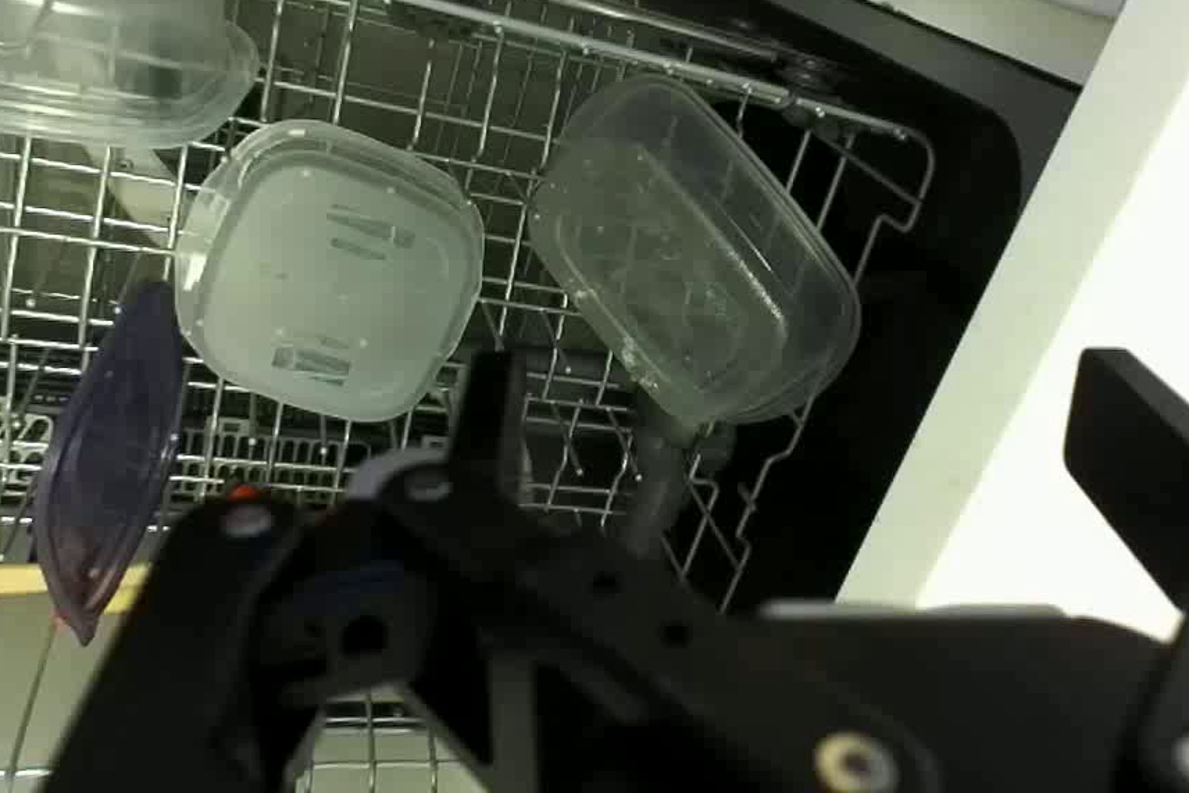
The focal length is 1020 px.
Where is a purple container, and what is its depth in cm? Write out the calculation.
Location: (120, 452)
Edges: (55, 612), (170, 287)
Span in pixels = sqrt((170 - 55)^2 + (612 - 287)^2) = 345 px
Physical span: about 17.2 cm
Distance from the camera = focal length * physical span / span in pixels = 1020 * 17.2 / 345 = 50.9 cm
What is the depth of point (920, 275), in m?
0.526
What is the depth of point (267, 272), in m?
0.543
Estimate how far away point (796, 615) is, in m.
0.102
